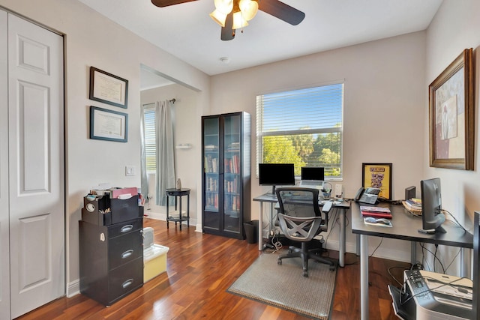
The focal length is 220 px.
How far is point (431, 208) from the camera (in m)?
1.457
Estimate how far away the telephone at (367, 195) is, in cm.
255.1
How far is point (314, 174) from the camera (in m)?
3.012
